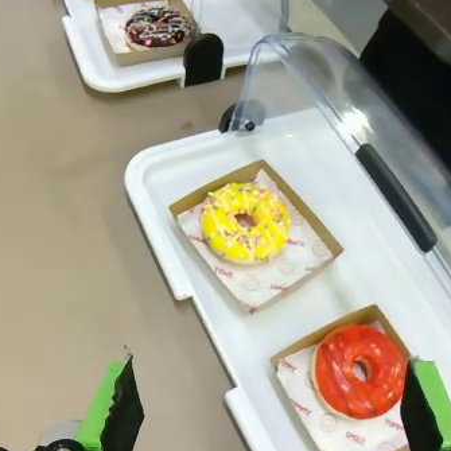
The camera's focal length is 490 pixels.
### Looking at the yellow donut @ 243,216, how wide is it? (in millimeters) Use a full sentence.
For the yellow donut @ 243,216, the width is 95 mm.

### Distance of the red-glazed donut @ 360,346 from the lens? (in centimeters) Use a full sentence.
The red-glazed donut @ 360,346 sits 45 cm from the camera.

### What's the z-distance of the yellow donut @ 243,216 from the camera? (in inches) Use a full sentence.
In camera coordinates, the yellow donut @ 243,216 has a depth of 20 in.

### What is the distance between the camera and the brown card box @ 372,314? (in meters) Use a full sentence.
The brown card box @ 372,314 appears at a camera distance of 0.48 m.

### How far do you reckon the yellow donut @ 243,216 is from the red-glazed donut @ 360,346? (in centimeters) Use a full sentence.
The 3D distance between the yellow donut @ 243,216 and the red-glazed donut @ 360,346 comes to 18 cm.

